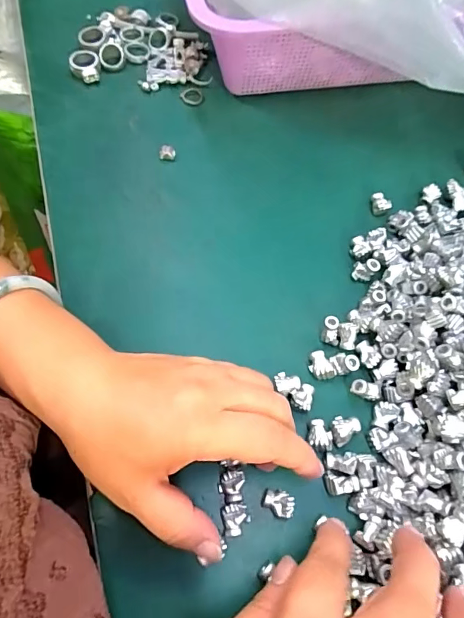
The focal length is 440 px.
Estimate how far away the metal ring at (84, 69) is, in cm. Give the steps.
Endpoints: (86, 49), (86, 84)
Actual span ≈ 3.1 cm
Span in pixels = 84 − 49 = 35 px
Depth = focal length × actual span / span in pixels = 440 × 3.1 / 35 = 39.0 cm
